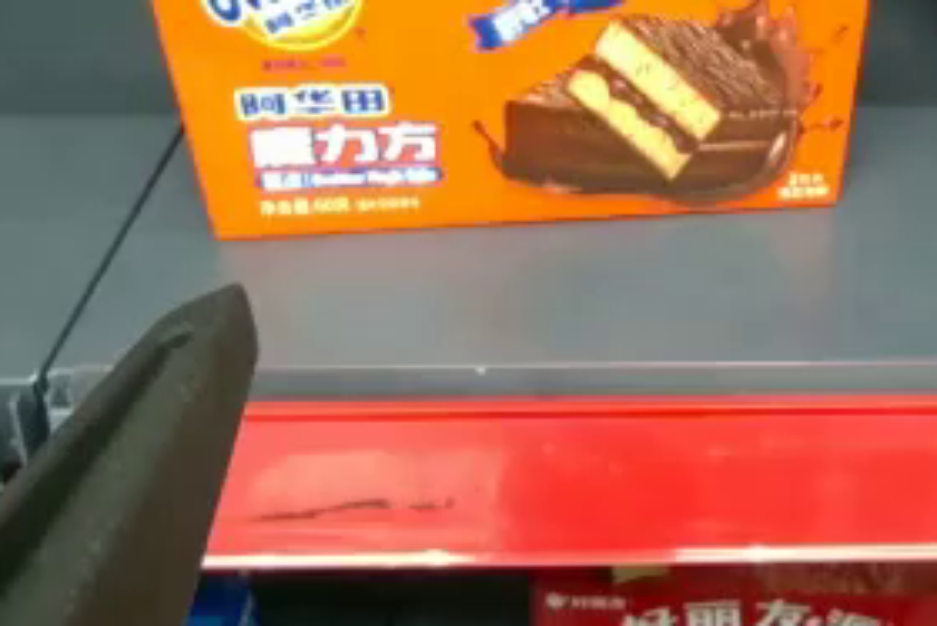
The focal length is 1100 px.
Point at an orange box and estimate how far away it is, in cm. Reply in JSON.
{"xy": [517, 5], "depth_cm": 27.3}
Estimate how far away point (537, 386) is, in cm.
26.2
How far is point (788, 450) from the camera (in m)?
0.260
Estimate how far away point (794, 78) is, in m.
0.290
